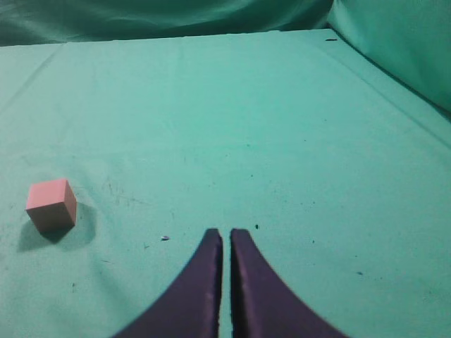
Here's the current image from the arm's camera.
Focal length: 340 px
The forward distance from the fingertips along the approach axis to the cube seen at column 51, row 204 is 146 mm.
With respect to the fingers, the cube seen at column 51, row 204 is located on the left.
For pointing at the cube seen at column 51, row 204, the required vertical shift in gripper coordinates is down.
